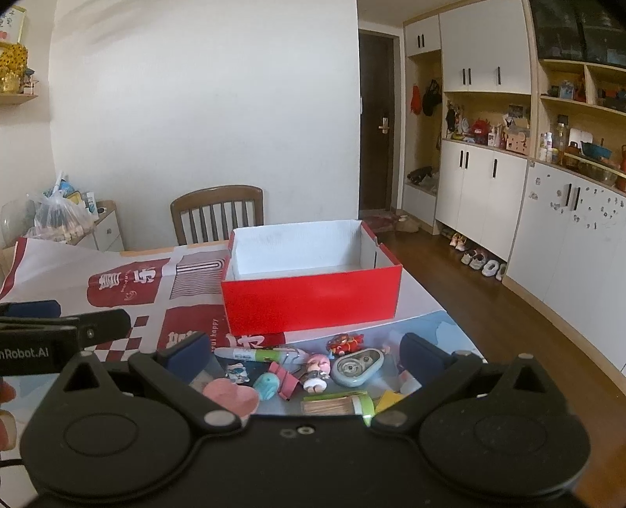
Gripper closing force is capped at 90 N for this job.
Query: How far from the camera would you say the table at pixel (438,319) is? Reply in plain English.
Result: 1.6 feet.
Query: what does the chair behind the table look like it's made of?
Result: It looks like wood.
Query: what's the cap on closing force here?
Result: 90 N
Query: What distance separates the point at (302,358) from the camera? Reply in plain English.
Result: The depth is 1.3 feet.
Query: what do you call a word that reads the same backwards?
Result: a palindrome
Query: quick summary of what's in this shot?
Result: A gripper faces a cloth-covered table with an open box and a pile of small toys and odds and ends, with a chair, white cabinets and a dark door behind.
